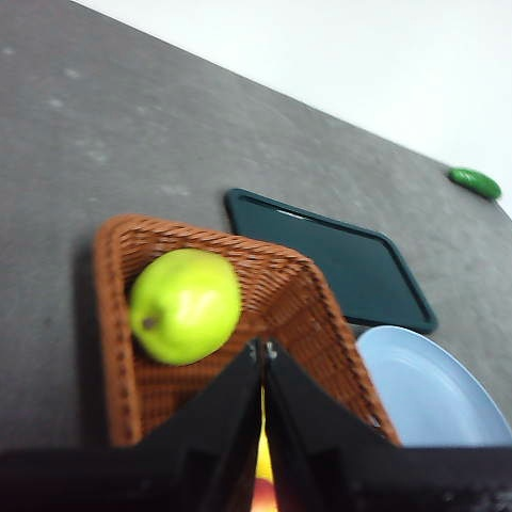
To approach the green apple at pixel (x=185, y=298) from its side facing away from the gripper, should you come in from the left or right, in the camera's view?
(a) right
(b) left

b

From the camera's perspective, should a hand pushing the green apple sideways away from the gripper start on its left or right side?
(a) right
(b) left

a

